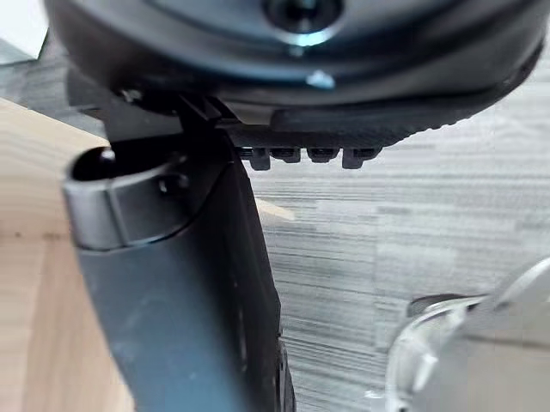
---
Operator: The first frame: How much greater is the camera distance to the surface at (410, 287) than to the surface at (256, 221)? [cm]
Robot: 46cm
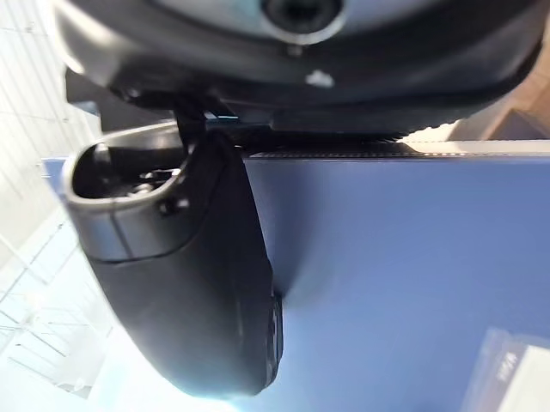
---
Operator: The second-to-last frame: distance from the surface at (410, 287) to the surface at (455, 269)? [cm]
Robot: 9cm
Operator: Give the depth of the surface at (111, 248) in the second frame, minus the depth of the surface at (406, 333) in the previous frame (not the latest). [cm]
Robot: -47cm
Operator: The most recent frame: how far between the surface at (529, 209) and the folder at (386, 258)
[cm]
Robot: 5cm
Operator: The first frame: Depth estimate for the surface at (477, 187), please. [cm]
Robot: 52cm
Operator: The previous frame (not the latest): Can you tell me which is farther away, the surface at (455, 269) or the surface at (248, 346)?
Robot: the surface at (455, 269)
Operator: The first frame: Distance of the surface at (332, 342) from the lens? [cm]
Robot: 57cm
